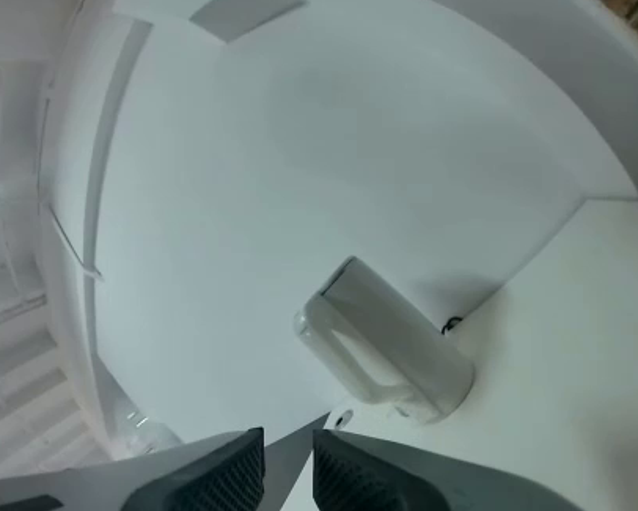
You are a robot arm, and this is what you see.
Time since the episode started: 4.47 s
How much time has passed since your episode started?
4.47 s have passed since the episode started.
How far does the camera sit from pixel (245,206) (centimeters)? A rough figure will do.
59 centimetres
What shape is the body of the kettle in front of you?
It is roughly cylindrical.
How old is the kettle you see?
Can't tell from the photo.
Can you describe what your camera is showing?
A white kettle with a handle stands on a white surface against a pale wall, with dark gripper fingers at the bottom edge of the view.
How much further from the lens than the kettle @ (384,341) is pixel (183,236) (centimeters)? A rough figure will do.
42 centimetres
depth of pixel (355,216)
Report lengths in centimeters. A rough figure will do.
50 centimetres
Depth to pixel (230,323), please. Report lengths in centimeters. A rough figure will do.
68 centimetres
